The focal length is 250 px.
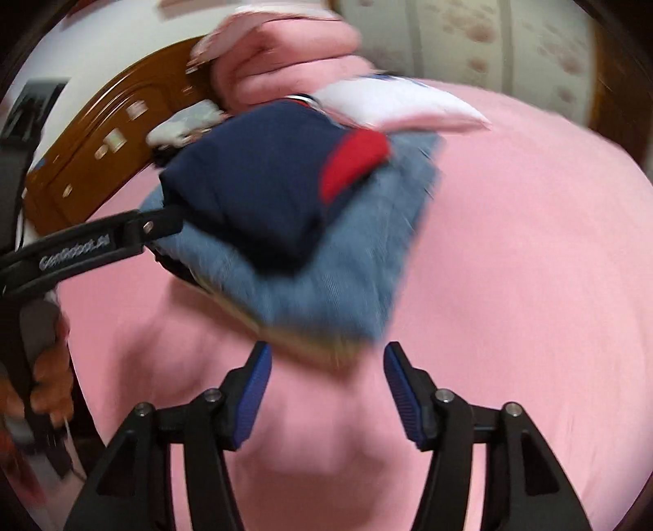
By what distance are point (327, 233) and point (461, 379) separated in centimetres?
17.2

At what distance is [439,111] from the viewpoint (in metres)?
0.443

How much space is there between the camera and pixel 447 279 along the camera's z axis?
0.834 feet

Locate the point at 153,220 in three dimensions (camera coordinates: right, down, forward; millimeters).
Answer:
(-91, -32, 105)

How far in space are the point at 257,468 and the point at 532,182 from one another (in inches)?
23.47

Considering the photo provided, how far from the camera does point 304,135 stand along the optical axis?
19.5cm

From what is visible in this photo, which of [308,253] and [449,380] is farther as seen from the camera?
[449,380]

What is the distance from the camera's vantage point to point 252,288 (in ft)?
0.557

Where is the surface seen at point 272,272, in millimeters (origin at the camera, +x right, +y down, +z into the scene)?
(-37, -6, 165)

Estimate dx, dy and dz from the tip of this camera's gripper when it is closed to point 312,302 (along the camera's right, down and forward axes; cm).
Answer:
(-1.0, -2.3, 2.3)

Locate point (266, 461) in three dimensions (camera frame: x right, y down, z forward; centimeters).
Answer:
(-5.4, 15.7, 17.2)

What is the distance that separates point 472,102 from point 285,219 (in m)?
1.018

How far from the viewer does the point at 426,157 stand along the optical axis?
20.6 centimetres

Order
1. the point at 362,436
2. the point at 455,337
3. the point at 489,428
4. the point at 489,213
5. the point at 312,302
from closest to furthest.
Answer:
the point at 489,428, the point at 312,302, the point at 362,436, the point at 455,337, the point at 489,213

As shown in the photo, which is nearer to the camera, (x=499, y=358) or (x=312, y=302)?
(x=312, y=302)

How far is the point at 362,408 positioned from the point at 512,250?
0.261 m

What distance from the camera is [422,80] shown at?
939 mm

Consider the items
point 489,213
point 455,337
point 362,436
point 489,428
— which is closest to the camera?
point 489,428

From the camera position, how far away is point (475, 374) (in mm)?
188

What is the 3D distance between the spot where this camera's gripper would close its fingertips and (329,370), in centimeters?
9.7

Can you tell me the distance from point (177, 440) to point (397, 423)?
0.174m

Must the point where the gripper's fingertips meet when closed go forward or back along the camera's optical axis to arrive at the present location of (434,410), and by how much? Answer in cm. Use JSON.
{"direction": "back", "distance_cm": 5.8}

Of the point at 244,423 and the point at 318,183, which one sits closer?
the point at 244,423

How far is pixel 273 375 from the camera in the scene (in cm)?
21.9

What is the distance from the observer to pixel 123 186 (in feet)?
2.344

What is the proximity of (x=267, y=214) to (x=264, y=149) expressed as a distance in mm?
72

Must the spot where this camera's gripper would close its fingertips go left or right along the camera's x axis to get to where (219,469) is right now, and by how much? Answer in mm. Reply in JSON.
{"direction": "left", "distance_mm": 29}
